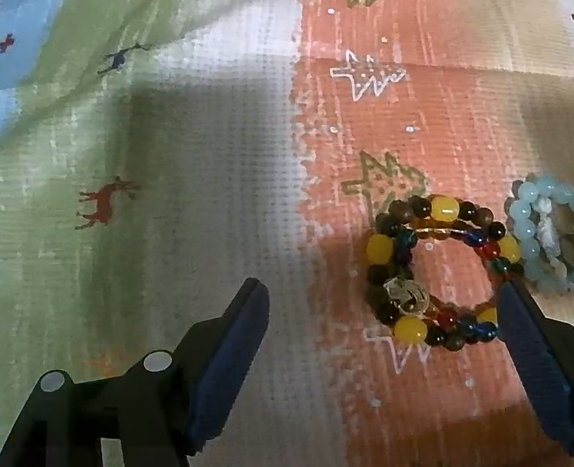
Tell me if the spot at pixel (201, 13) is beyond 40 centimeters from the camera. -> no
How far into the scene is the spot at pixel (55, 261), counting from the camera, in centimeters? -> 17.7
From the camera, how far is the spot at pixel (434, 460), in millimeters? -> 148
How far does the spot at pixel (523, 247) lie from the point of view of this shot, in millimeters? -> 175
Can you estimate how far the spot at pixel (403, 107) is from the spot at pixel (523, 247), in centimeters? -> 9.9
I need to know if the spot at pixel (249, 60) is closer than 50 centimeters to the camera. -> yes
